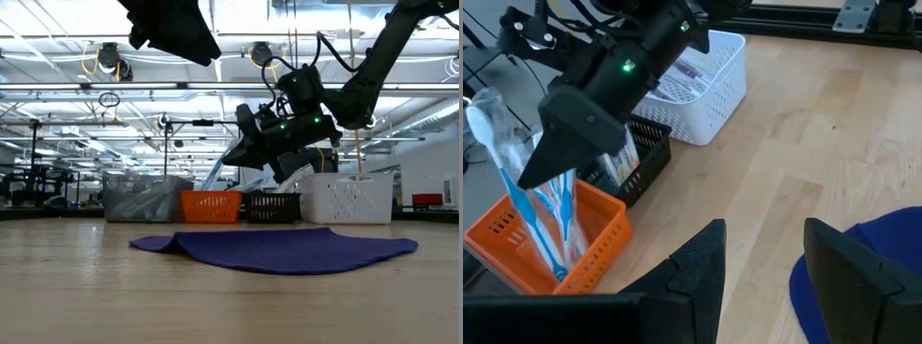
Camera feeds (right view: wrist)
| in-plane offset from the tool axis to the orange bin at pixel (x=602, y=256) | Left by 146 millimeters, down by 131 millimeters |
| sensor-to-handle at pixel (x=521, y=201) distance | 313 millimeters |
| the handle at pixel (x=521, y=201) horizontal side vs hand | Left |
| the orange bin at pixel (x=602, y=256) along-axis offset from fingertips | 172 millimeters |
